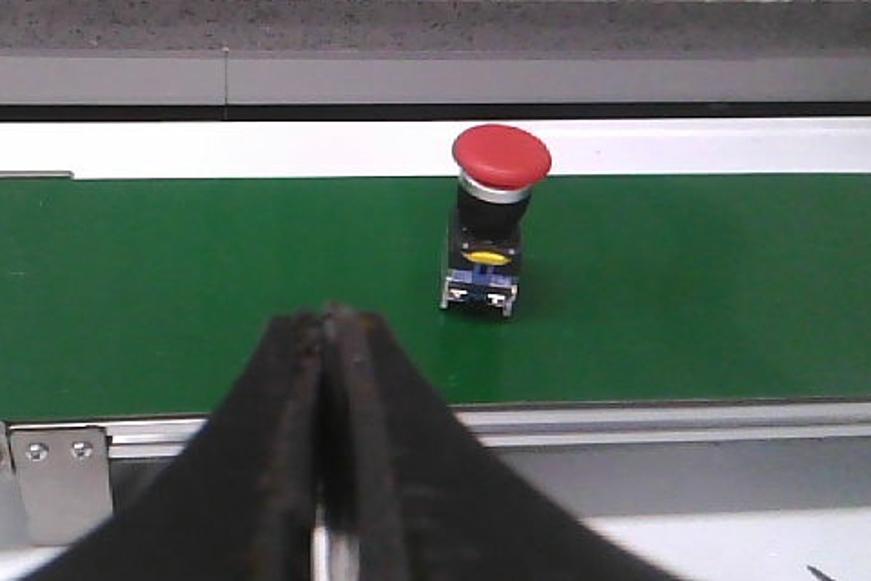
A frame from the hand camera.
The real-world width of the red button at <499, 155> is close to 38 millimeters.
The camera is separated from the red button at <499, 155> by 342 millimeters.
